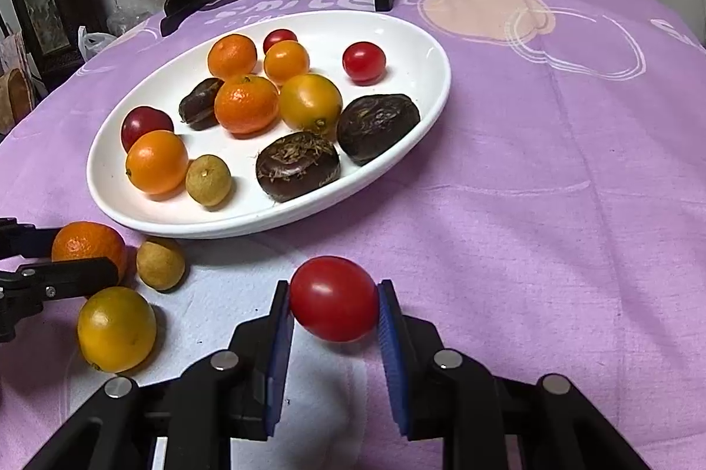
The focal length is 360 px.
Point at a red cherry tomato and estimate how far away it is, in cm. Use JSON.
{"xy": [334, 297], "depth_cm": 10.7}
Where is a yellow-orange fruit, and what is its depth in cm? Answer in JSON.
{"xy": [115, 327], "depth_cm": 12.5}
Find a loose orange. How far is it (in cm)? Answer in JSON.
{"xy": [86, 245], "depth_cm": 15.1}
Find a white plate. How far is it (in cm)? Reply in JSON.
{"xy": [424, 80], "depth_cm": 22.0}
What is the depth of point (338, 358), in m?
0.134
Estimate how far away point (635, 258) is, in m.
0.129
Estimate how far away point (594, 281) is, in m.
0.129
